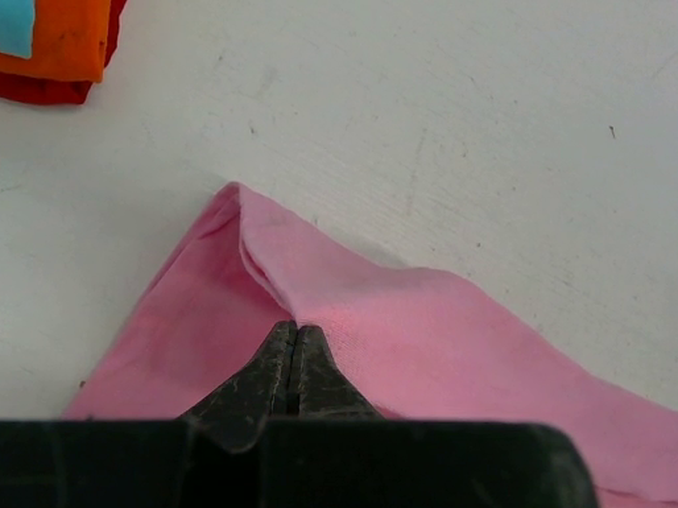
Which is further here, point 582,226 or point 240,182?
point 582,226

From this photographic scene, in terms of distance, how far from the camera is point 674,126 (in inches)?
17.24

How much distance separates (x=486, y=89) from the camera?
1.244 feet

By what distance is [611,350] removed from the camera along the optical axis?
1.187 feet

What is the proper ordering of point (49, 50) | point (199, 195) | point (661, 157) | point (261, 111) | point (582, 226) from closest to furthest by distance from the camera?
point (49, 50), point (199, 195), point (261, 111), point (582, 226), point (661, 157)

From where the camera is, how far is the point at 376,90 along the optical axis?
0.347 meters

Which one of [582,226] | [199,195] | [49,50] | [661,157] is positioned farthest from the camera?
[661,157]

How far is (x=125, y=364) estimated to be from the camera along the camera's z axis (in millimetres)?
253

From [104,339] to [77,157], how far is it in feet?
0.324

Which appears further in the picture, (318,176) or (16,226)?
(318,176)

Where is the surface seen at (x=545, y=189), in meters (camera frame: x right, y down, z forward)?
(0.147, -0.046, 0.376)

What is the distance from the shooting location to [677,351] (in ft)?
1.252

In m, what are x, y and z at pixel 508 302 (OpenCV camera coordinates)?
(0.111, 0.032, 0.342)

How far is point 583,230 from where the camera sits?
37.9 centimetres

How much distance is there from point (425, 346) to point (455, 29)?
23.3 centimetres

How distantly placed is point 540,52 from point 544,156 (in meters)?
0.087

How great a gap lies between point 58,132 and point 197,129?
0.240 feet

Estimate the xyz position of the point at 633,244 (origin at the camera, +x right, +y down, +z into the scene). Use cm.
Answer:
(21.9, -0.7, 39.2)

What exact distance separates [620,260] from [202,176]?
301mm

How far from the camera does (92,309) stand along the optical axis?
10.12 inches

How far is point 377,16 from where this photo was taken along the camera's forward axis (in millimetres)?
362

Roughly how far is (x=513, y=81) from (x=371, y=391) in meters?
0.255
